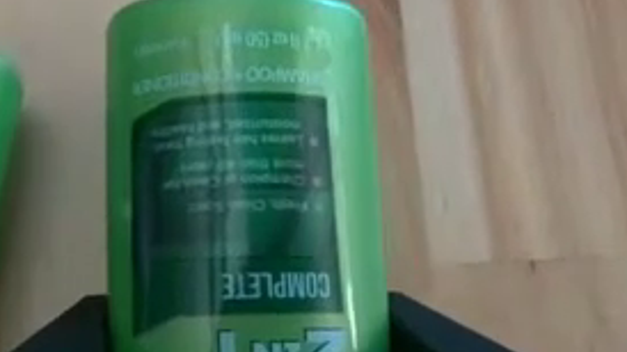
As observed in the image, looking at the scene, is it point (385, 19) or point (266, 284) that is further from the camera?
point (385, 19)

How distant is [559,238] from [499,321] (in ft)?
0.053

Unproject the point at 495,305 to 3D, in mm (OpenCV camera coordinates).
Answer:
(27, 20, 118)

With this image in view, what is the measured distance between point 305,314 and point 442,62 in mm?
57

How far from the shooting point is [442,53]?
0.422ft

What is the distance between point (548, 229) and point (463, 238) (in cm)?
1.3

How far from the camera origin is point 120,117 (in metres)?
0.099

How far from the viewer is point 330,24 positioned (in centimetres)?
10.2

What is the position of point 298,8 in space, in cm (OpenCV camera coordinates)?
(-0.2, -2.2, 10.0)

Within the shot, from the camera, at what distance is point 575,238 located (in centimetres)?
12.2

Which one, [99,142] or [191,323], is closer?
[191,323]

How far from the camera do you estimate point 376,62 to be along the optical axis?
0.417 feet

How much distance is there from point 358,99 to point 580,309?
0.157ft

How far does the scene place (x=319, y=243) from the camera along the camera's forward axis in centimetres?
9.3

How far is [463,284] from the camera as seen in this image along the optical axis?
0.387ft

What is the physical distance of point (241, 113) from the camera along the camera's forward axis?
0.095 meters

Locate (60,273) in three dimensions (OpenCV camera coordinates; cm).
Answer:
(-4.0, 1.5, 11.2)

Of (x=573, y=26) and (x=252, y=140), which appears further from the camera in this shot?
(x=573, y=26)

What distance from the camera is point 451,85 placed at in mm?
127

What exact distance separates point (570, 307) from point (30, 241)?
8.3 cm

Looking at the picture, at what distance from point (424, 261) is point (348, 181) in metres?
0.027
